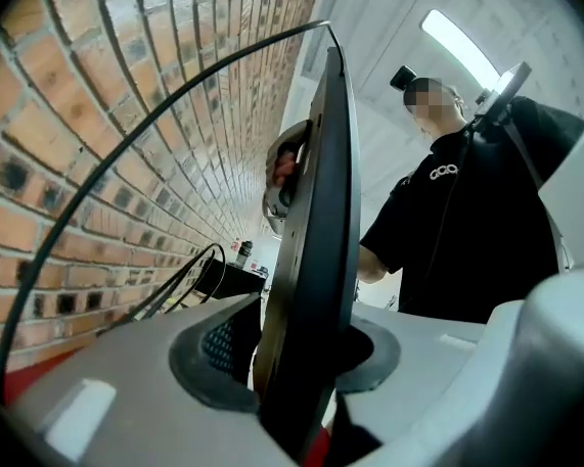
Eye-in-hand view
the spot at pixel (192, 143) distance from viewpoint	0.361 meters
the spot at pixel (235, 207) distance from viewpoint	1.160 meters
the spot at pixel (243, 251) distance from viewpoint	1.075 meters
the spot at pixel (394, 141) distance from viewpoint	1.587 meters
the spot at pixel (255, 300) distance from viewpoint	0.101 meters
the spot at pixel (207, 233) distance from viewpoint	0.787 meters
